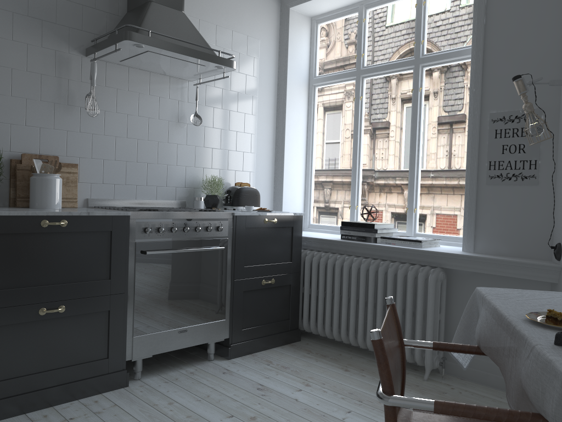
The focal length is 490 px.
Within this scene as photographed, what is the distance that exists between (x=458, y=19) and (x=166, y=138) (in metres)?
2.37

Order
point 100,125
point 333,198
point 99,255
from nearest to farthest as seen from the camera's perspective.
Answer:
1. point 99,255
2. point 100,125
3. point 333,198

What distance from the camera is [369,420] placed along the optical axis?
8.39ft

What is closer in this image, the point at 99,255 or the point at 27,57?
the point at 99,255

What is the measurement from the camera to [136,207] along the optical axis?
3.22 m

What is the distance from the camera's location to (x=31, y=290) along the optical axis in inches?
97.9

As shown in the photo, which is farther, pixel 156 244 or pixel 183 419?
pixel 156 244

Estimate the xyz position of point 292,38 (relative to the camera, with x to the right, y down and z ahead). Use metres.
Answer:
(0.10, -1.58, 4.46)

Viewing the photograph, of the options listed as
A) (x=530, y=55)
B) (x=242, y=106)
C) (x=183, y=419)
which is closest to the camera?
(x=183, y=419)

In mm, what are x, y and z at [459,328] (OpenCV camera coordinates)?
(671, 441, 1834)

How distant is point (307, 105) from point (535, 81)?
2268 millimetres

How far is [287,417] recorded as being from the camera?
2.55m

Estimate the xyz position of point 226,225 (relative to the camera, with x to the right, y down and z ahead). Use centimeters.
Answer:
(-37, 10, 337)

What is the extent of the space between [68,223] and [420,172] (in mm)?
2586

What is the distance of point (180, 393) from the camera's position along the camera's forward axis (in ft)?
9.23

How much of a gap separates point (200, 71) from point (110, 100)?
26.0 inches

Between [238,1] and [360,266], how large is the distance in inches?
95.9

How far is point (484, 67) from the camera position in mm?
3141

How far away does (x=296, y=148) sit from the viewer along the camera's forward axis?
456 centimetres

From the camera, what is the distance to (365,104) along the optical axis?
4.23m

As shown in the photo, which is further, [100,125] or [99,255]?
[100,125]

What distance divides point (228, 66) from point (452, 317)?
229 cm

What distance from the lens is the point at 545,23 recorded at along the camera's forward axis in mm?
2884
